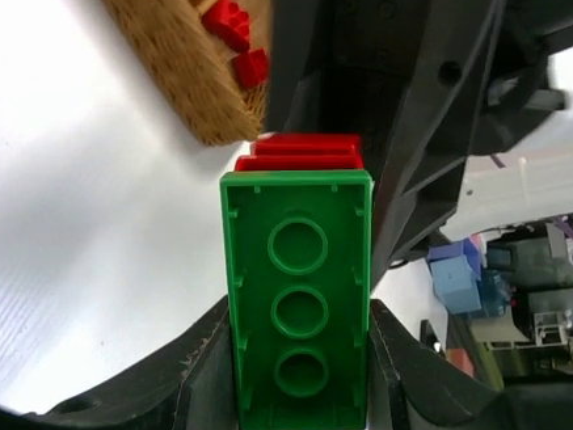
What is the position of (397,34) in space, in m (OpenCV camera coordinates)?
(0.043, -0.069, 0.197)

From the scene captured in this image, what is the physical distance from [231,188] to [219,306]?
1.44 inches

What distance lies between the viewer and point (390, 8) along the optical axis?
0.637ft

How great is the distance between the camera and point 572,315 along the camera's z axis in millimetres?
5077

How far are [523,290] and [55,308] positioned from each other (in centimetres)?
545.1

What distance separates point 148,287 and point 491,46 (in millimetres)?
293

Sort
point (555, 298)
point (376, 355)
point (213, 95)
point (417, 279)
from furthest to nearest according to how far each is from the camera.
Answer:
point (555, 298) > point (417, 279) > point (213, 95) > point (376, 355)

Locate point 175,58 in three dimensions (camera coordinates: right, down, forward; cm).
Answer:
(-8.6, -12.2, 41.6)

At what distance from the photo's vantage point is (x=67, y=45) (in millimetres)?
366

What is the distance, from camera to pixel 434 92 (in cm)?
17.3

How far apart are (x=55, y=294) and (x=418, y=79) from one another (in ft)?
0.834

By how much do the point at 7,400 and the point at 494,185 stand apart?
0.430 m

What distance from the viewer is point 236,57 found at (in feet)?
1.723

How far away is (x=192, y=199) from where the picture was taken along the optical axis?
1.477ft

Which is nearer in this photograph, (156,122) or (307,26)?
(307,26)

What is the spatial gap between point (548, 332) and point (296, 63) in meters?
5.935

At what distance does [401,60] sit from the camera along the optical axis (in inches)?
7.88

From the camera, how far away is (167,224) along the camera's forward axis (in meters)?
0.418

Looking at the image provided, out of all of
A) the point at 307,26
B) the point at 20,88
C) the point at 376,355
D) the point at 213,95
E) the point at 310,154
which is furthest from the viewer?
the point at 213,95

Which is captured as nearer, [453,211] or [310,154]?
[310,154]

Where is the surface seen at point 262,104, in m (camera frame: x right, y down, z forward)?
(-0.022, -0.110, 0.522)

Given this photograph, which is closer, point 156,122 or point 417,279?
point 156,122

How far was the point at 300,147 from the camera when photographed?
0.441ft
